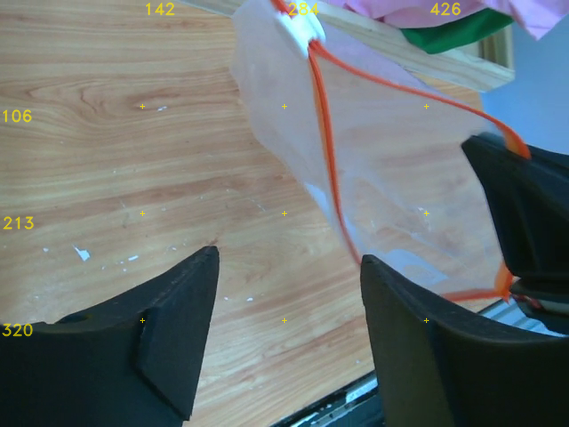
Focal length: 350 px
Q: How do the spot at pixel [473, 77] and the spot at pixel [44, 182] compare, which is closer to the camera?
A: The spot at pixel [44, 182], it seems.
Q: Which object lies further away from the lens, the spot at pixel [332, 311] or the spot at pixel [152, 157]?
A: The spot at pixel [332, 311], I'd say.
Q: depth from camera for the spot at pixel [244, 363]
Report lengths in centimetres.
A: The camera is 36.4 cm from the spot at pixel [244, 363].
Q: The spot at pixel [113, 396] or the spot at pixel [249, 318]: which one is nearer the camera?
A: It's the spot at pixel [113, 396].
